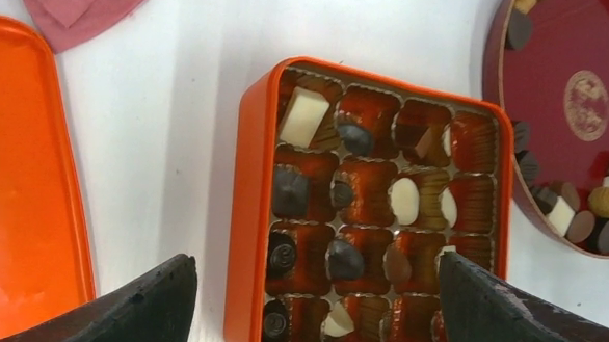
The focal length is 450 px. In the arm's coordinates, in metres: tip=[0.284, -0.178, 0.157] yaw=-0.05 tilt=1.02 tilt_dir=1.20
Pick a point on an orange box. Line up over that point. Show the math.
Orange box: at (404, 132)
Spot straight below the gripper: (211, 250)
Gap right in the image ≈ 0.120 m
Gap up in the image ≈ 0.077 m
Image right, in the arm's axes = (cos(yaw), sin(yaw)) = (cos(-0.05), sin(-0.05)) = (0.999, -0.050)
Image up, in the arm's axes = (-sin(yaw), cos(yaw)) = (0.050, 0.999)
Move = gap right × image right + gap up × image up = 0.120 × (0.999, -0.050) + 0.077 × (0.050, 0.999) = (0.124, 0.071) m
Target = tip + move = (0.284, -0.178) + (0.124, 0.071) = (0.408, -0.107) m
Distance to move = √(0.124² + 0.071²) = 0.143 m
Lined up before moving (within 0.02 m)? 0.143 ≥ 0.02, so no
